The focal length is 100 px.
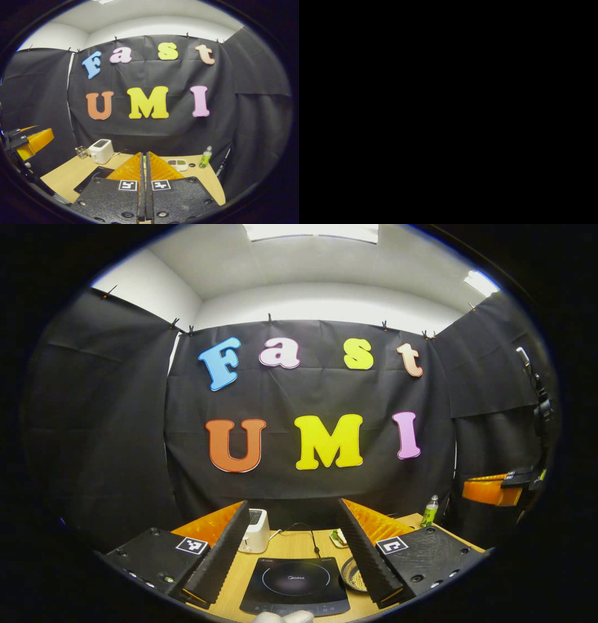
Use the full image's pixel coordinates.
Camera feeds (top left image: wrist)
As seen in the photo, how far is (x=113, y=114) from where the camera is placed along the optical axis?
0.895 meters

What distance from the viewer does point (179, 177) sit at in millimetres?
75

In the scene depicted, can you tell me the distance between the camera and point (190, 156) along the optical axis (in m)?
0.746

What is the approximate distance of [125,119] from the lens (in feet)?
2.947

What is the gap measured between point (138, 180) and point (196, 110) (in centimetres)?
88.5

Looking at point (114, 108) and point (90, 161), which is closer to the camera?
point (90, 161)

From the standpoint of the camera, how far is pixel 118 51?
842 mm

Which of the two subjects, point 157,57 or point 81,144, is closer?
point 157,57

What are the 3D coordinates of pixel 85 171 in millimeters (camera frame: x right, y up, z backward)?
(-443, -472, -469)

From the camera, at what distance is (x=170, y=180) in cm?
6.5

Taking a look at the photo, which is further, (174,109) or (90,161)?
(174,109)

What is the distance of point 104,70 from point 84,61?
0.392m

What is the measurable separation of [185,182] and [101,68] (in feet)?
3.703

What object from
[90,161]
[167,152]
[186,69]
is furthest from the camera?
[167,152]

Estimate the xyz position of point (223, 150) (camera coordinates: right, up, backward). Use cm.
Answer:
(84.9, -48.7, -81.7)

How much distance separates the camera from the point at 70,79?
89.1 centimetres

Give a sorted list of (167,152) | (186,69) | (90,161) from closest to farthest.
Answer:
1. (90,161)
2. (186,69)
3. (167,152)

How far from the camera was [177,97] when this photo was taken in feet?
2.790

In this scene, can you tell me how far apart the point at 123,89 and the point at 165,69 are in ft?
1.441

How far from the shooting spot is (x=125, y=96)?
34.32 inches

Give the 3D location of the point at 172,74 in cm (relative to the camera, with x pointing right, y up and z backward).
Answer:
(21.4, 38.2, -83.6)

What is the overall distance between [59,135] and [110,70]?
90.7cm

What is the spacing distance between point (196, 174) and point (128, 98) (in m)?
0.886
